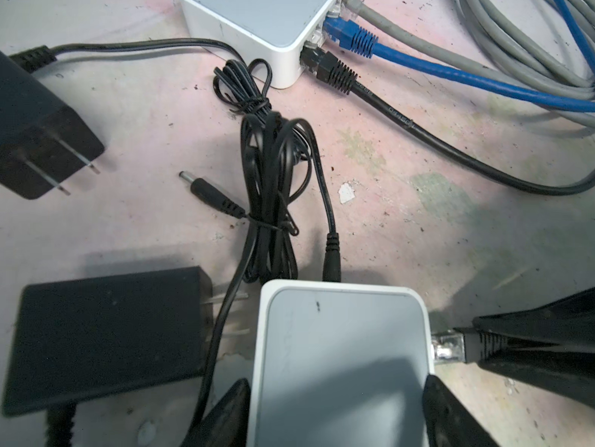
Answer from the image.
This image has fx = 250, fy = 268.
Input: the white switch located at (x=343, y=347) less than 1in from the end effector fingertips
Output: Yes.
